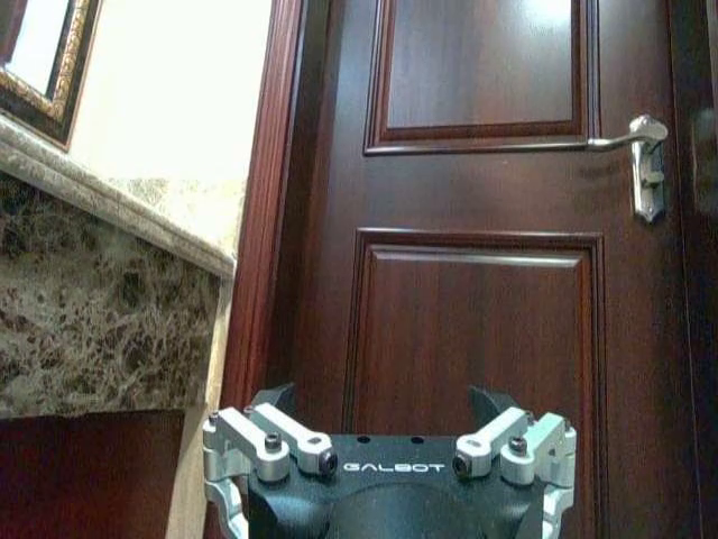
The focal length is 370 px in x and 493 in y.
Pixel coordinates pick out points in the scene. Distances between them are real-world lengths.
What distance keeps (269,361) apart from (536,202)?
0.53m

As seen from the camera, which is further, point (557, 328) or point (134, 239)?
point (557, 328)

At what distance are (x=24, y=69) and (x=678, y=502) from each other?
120.5cm

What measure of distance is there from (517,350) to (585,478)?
6.90 inches

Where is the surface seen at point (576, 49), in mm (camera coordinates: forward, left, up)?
(692, -403, 322)

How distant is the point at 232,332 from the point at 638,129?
72.9cm

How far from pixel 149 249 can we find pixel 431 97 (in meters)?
0.56

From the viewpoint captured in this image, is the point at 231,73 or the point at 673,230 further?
the point at 231,73

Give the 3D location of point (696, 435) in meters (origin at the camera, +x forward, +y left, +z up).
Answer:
(0.548, -0.498, -0.179)

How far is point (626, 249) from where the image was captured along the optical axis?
61.4cm

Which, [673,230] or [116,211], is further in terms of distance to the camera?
[673,230]

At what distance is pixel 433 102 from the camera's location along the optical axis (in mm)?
750

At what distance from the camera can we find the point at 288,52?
2.374ft

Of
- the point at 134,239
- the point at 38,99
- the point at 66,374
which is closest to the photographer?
the point at 66,374

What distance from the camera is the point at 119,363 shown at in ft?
1.56

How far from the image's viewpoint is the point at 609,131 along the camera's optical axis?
65.2cm

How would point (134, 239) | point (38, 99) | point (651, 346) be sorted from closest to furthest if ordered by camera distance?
1. point (134, 239)
2. point (651, 346)
3. point (38, 99)

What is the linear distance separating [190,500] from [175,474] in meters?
0.04

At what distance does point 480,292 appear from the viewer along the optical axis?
666 mm

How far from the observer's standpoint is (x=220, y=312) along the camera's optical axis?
0.66m

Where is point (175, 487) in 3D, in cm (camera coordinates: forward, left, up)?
(63.3, 32.7, -27.6)

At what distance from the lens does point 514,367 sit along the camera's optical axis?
632 millimetres

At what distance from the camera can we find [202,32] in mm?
807
